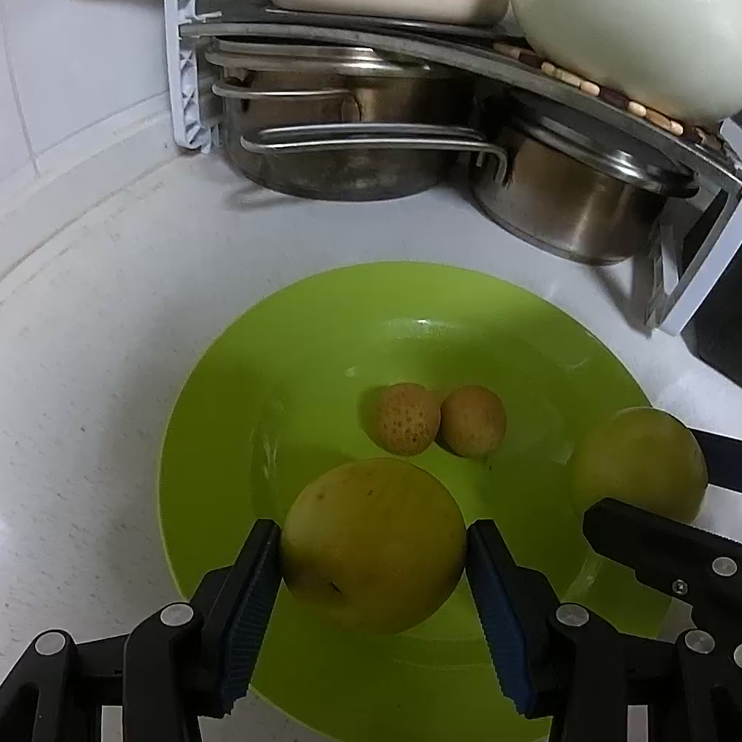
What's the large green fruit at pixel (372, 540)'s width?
Approximately 0.05 m.

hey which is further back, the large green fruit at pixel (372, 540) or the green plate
The green plate.

